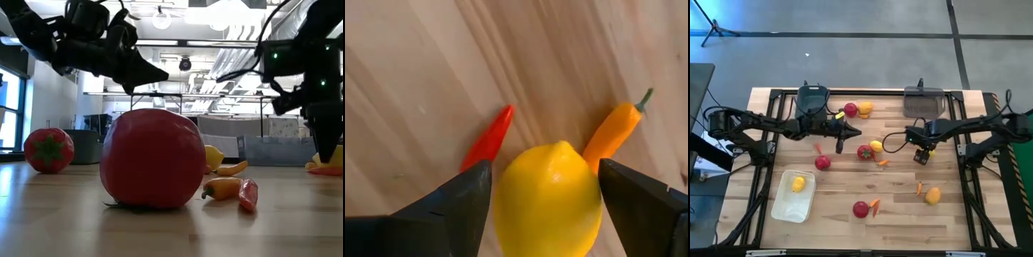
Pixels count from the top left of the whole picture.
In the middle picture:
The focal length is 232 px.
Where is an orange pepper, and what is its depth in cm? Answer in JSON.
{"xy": [614, 132], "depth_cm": 12.0}
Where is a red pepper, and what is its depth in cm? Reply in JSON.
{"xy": [488, 139], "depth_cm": 11.8}
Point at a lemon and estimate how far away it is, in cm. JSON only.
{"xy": [546, 196], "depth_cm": 9.3}
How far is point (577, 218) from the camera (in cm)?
9.5
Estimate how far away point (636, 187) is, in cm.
7.6
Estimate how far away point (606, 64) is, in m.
0.12
